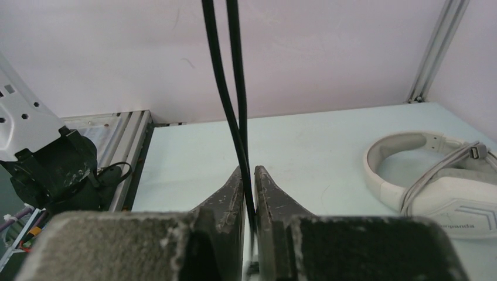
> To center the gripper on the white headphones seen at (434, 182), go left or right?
right
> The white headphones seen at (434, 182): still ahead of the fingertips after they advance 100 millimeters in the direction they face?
no
